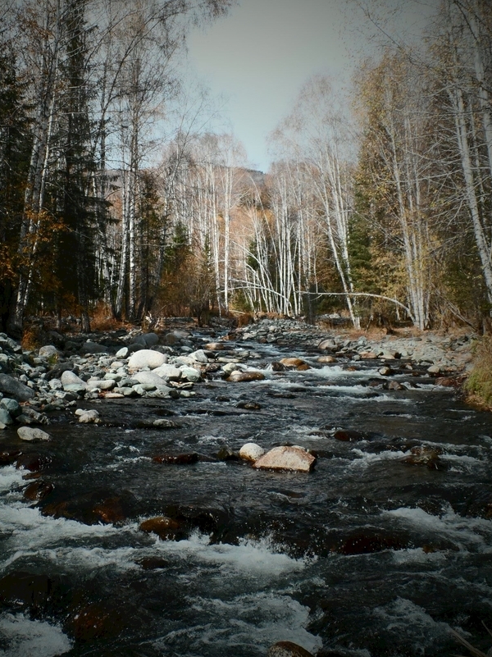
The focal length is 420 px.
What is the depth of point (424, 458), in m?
4.418
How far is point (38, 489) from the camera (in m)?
3.725
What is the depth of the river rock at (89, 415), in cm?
596.9
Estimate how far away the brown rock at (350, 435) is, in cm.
532.0
